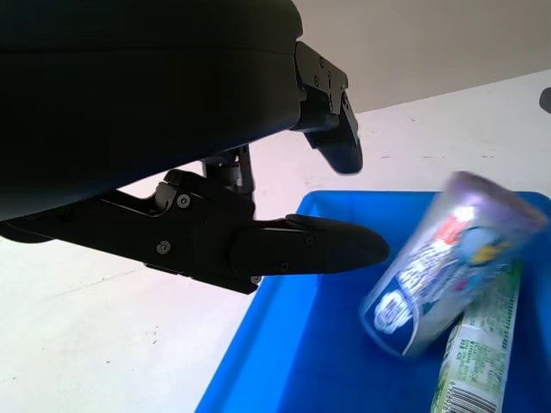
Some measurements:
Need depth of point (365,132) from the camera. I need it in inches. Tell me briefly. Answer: In this image, the depth of point (365,132) is roughly 18.7 inches.
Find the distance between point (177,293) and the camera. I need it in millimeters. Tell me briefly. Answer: The camera is separated from point (177,293) by 307 millimeters.
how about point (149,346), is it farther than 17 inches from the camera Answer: No.
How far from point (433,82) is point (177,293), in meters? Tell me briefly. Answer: distance from point (177,293) to point (433,82) is roughly 0.476 meters
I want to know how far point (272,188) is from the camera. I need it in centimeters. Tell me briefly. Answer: The distance between the lens and point (272,188) is 40.5 centimeters.
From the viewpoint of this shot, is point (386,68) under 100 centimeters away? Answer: Yes.
